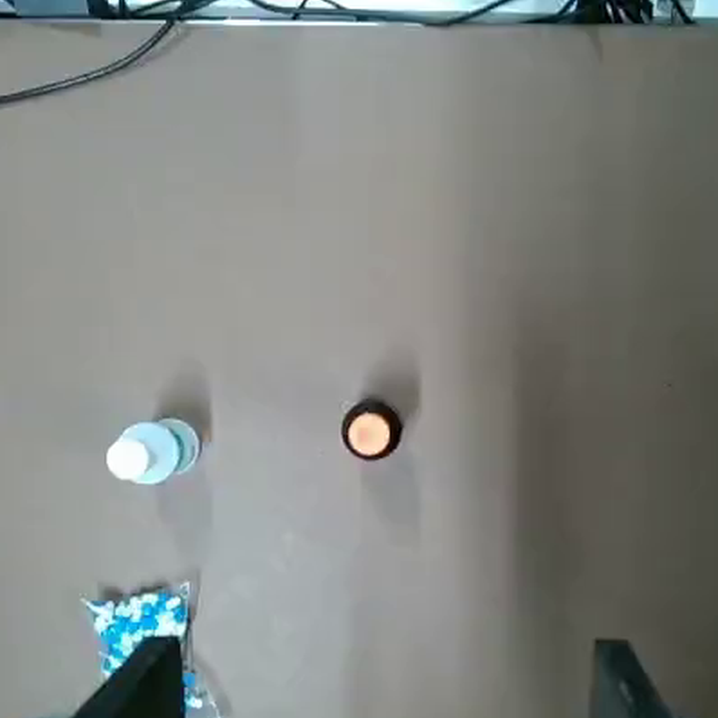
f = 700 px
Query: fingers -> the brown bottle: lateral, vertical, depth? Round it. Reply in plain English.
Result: Using the gripper's own axes, the move from the fingertips to the brown bottle is 2 in left, 0 in up and 13 in forward.
